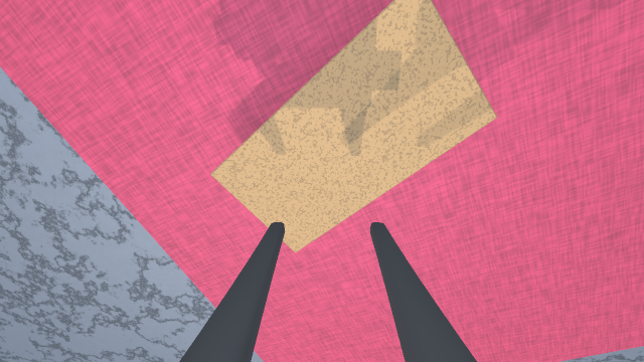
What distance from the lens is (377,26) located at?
0.12 m

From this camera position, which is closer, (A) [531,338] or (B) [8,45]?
(B) [8,45]

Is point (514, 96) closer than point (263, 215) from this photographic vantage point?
No

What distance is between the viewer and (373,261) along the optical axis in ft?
0.88

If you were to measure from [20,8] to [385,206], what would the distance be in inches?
13.58

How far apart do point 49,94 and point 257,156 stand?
0.22 meters

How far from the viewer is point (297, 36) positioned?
182 millimetres

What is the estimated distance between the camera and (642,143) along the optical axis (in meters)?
0.20

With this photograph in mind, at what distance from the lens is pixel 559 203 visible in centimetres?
22.6

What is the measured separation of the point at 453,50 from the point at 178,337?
2443 millimetres

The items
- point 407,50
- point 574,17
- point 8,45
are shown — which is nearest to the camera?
point 407,50

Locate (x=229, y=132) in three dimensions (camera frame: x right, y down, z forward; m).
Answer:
(-0.084, -0.045, 0.215)

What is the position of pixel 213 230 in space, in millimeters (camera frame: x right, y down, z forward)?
(-120, 55, 261)

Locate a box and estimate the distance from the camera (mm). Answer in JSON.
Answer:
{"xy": [359, 125], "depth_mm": 140}

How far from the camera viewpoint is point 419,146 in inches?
5.63

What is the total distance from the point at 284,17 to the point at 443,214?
0.742 feet

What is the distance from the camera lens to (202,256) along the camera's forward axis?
10.90 inches

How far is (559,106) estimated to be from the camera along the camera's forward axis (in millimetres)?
192
